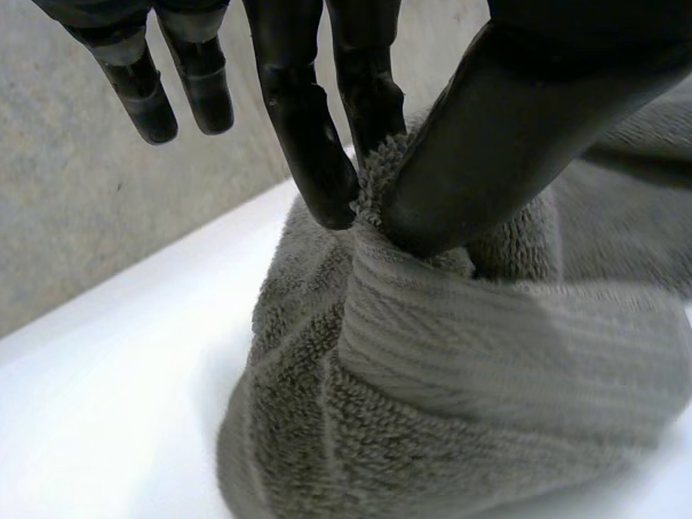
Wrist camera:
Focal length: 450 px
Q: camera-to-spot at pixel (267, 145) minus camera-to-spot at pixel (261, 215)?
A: about 93 mm
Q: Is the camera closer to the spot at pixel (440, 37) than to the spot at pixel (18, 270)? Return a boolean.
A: false
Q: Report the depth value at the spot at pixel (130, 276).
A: about 579 mm
